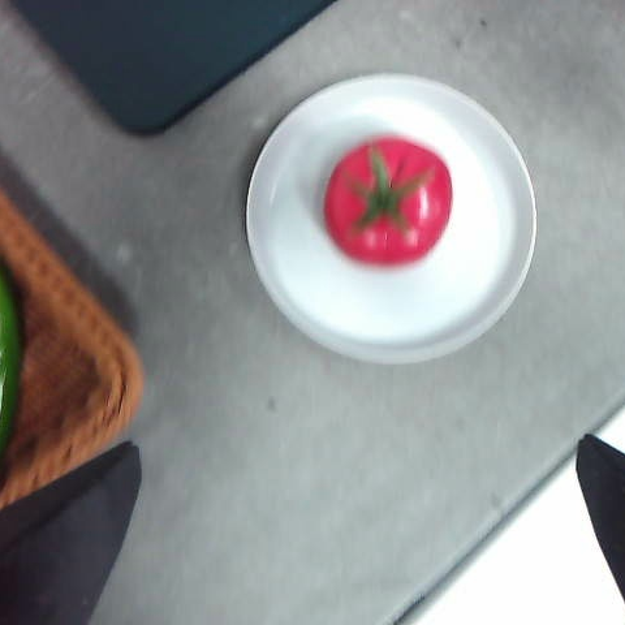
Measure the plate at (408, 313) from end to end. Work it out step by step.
Actual size ≈ 18.8 cm
Edge pixels: (246, 218), (535, 218)
Apparent size = 535 - 246 = 289 px
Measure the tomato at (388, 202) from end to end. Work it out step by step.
Actual size ≈ 7.3 cm
Edge pixels: (388, 137), (388, 264)
Apparent size = 264 - 137 = 127 px
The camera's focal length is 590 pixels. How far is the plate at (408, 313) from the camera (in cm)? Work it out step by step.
Distance from the camera = focal length · actual size / apparent size = 590 · 18.8 / 289 = 38.4 cm
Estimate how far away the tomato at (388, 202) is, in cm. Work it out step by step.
Distance from the camera = focal length · actual size / apparent size = 590 · 7.3 / 127 = 33.9 cm
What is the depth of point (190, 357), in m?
0.379
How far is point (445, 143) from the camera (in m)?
0.399
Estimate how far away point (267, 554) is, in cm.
36.9
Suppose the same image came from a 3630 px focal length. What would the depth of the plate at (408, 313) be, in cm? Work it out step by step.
Distance from the camera = focal length · actual size / apparent size = 3630 · 18.8 / 289 = 236.1 cm
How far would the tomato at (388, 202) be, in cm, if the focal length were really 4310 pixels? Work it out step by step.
Distance from the camera = focal length · actual size / apparent size = 4310 · 7.3 / 127 = 247.7 cm
